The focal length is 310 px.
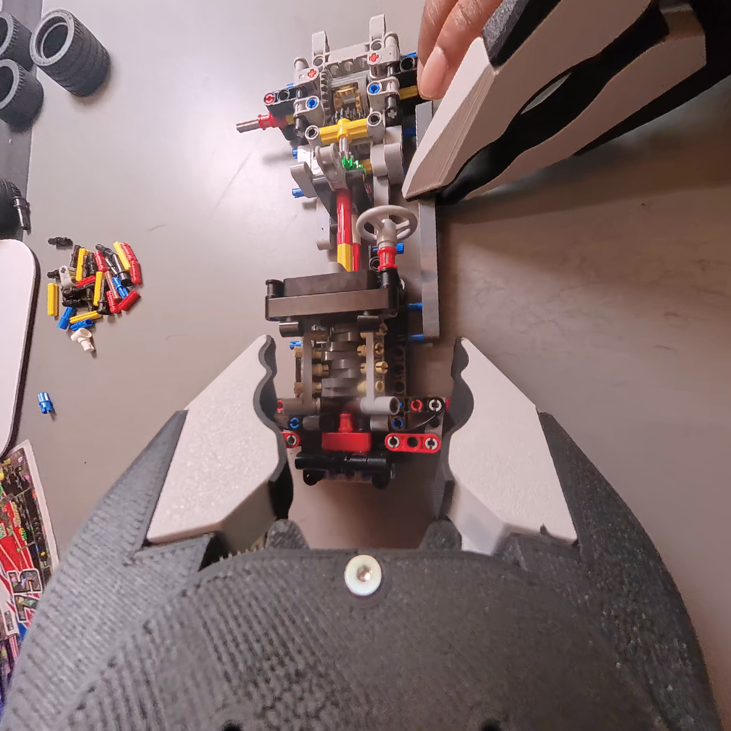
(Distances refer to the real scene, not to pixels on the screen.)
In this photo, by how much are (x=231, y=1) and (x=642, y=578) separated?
0.35m

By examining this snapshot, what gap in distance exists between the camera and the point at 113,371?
0.20 m

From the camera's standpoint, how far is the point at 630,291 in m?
0.14

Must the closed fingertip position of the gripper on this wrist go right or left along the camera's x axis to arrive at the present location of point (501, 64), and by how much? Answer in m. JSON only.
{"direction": "right", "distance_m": 0.041}

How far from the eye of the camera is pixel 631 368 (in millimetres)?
138

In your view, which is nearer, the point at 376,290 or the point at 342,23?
the point at 376,290

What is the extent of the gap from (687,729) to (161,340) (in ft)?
0.80

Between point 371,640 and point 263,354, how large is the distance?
9.3cm

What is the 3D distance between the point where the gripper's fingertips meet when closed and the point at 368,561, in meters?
0.11

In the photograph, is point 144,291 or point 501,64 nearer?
point 501,64

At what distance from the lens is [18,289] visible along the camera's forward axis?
0.739ft

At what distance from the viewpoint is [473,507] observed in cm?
6.6

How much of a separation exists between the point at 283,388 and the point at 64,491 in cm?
17.1

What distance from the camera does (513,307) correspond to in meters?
0.15

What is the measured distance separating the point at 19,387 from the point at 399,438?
0.28m

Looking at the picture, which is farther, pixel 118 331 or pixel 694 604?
pixel 118 331

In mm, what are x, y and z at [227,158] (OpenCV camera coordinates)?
(-89, -134, 198)

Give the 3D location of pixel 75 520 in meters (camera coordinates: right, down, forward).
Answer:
(-0.189, 0.101, 0.200)

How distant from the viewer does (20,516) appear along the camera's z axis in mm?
211

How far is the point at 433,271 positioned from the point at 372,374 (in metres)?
0.06

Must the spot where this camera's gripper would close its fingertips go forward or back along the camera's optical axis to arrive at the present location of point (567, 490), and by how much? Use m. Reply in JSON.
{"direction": "back", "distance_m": 0.085}

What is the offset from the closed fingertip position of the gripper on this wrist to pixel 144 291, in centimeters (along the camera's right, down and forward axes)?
(-14.7, -3.5, 5.1)

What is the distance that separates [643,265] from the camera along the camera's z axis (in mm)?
140

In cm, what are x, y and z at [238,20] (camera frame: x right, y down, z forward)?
(-8.4, -23.0, 20.5)

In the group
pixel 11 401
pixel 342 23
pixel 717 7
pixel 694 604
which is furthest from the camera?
pixel 11 401

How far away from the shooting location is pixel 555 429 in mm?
83

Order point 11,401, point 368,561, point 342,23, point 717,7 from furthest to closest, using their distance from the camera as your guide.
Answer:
1. point 11,401
2. point 342,23
3. point 717,7
4. point 368,561
